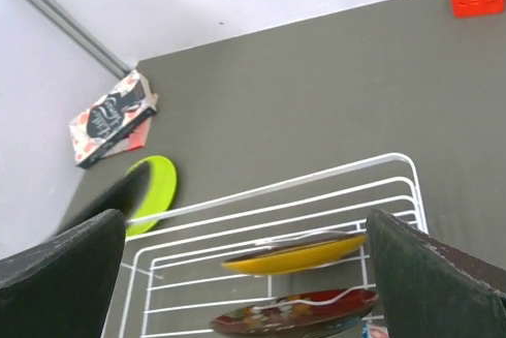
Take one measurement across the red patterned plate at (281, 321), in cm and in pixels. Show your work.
True size ≈ 12.9 cm
Edge pixels: (217, 332), (374, 306)
Size in the image = sqrt((374 - 217)^2 + (332 - 306)^2) = 159 px
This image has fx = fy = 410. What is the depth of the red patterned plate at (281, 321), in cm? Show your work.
Distance = focal length * true size / size in the image = 410 * 12.9 / 159 = 33.3 cm
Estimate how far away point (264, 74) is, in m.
0.695
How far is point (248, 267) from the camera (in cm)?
36.8
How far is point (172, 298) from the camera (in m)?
0.551
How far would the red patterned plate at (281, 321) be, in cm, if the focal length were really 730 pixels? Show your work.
Distance = focal length * true size / size in the image = 730 * 12.9 / 159 = 59.2 cm
